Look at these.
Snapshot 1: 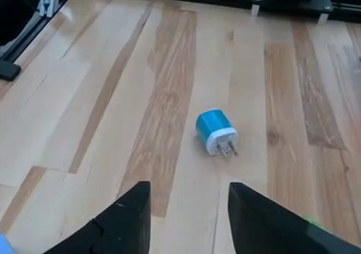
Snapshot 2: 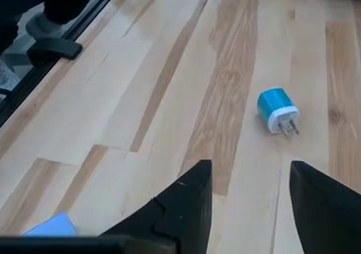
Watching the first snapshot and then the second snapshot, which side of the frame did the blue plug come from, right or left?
left

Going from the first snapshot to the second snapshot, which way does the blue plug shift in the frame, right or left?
right

